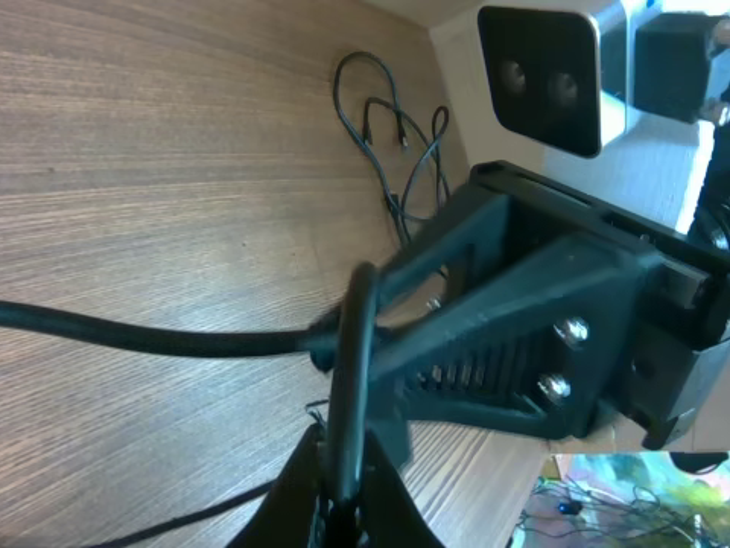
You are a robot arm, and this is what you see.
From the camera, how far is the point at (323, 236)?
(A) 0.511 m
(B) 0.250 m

A

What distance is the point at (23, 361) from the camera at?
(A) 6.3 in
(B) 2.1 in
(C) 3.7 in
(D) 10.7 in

D

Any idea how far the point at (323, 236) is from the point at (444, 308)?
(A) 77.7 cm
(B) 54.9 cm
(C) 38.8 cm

C

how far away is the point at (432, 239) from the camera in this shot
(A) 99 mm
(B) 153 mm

B

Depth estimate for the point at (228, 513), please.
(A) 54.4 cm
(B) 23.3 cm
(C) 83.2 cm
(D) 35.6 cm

D

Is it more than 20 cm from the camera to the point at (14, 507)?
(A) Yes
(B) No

A

